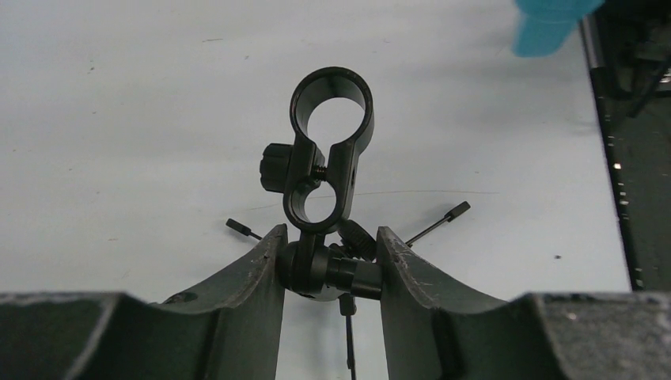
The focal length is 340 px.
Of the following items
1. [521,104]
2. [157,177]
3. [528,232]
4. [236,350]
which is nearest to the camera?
[236,350]

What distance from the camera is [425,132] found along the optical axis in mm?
326

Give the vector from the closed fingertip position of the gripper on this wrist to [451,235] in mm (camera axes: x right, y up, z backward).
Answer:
(101, -21, -149)

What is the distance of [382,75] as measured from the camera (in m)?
0.347

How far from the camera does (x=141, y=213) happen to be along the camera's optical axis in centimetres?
33.9

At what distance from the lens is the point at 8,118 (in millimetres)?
390

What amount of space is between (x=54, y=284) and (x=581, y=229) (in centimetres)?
49.1

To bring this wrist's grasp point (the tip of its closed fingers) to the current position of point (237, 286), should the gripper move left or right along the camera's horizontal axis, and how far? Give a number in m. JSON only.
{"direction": "left", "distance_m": 0.023}

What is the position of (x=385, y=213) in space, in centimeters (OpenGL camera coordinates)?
(4.3, -2.1, -31.0)

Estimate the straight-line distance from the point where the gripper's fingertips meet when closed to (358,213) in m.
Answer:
0.165

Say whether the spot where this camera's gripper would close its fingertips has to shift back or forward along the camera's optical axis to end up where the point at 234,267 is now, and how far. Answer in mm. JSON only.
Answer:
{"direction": "back", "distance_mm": 51}

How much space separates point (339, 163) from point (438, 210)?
8.02 inches

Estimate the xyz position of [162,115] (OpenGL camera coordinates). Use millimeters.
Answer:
(-190, 80, -366)

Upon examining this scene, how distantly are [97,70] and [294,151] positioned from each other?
396mm

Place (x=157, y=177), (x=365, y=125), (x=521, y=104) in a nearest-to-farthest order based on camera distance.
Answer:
(x=365, y=125) → (x=521, y=104) → (x=157, y=177)

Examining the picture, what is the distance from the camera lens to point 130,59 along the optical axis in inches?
15.40

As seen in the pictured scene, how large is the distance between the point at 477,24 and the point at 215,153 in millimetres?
301

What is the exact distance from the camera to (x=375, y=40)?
1.179ft

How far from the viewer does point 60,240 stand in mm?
342

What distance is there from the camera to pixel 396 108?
336 mm

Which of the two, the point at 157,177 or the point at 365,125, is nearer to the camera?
the point at 365,125

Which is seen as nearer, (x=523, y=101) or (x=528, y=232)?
(x=528, y=232)

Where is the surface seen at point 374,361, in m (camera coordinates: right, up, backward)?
(0.030, -0.141, -0.279)

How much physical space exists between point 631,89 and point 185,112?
432 millimetres

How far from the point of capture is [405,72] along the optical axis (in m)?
0.346

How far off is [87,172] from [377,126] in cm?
31.0

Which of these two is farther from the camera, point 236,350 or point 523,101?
point 523,101
